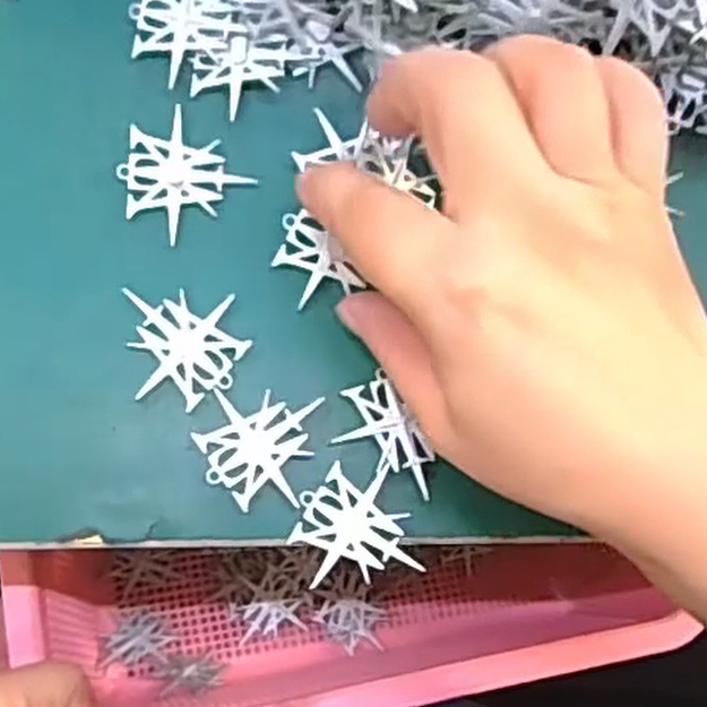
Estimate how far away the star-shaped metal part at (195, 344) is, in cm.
26.8
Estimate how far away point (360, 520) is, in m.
0.265
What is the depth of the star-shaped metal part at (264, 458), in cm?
26.8
